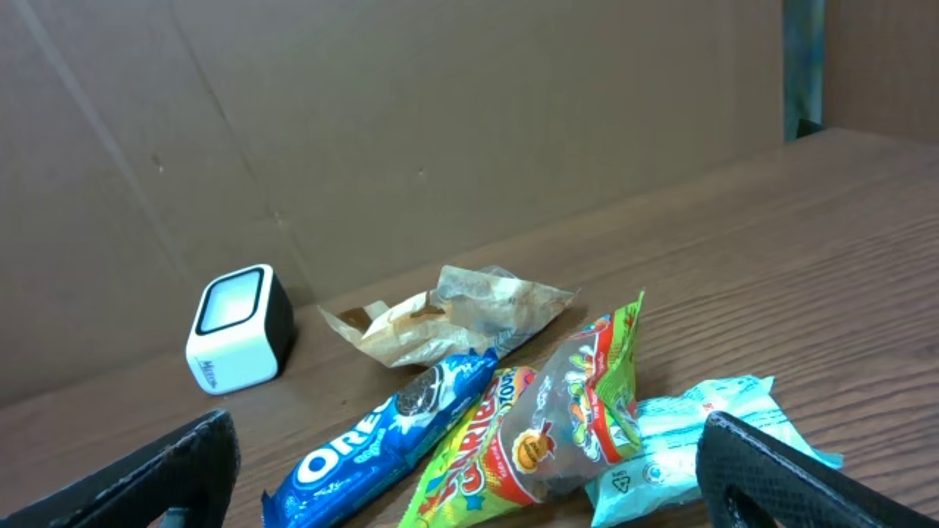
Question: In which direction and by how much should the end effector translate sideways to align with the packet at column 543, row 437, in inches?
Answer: The lateral move that lines the hand up with the packet at column 543, row 437 is 1.6 in to the right.

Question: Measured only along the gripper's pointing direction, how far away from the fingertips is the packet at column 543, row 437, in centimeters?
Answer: Counting only the direction the gripper points, the packet at column 543, row 437 is ahead of the jaw tips by 11.6 cm.

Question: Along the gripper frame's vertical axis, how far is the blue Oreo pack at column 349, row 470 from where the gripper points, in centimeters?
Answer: For the arm to point straight at the blue Oreo pack at column 349, row 470, its up/down shift in the gripper's frame is 18.2 cm down.

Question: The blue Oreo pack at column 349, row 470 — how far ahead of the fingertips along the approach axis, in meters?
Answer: Only counting the approach direction, the blue Oreo pack at column 349, row 470 is forward of the fingertip plane by 0.153 m.

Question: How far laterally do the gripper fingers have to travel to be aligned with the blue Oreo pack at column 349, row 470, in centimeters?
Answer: Seen from the wrist camera, the blue Oreo pack at column 349, row 470 is offset from the fingertips by 7.6 cm to the left.

